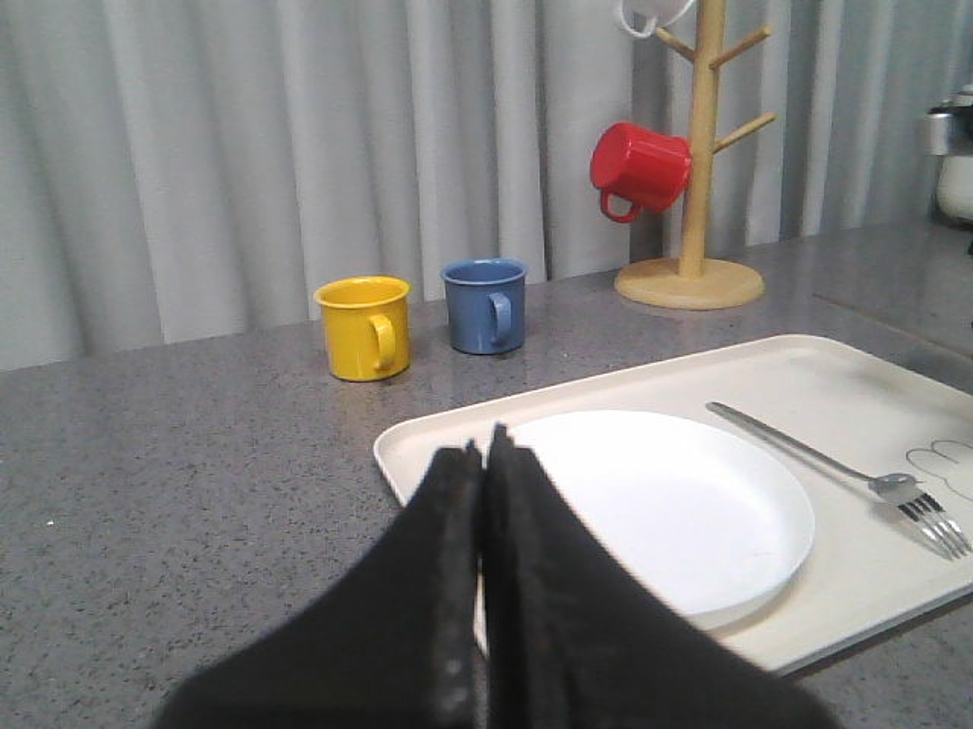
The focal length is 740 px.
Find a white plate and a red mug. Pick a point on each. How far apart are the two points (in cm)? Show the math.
White plate: at (707, 520), depth ≈ 40.0 cm
Red mug: at (640, 166), depth ≈ 68.9 cm
Difference across the image ≈ 25.4 cm
Depth difference = 68.9 - 40.0 = 28.9 cm
Total distance = √(difference across the image² + depth difference²) = √(25.4² + 28.9²) = 38.5 cm
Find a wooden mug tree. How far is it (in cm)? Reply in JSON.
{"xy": [687, 281], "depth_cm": 78.0}
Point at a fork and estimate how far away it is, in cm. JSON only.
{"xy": [897, 489], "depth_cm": 41.6}
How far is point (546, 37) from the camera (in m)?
0.781
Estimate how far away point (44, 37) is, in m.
0.616
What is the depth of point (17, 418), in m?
0.575
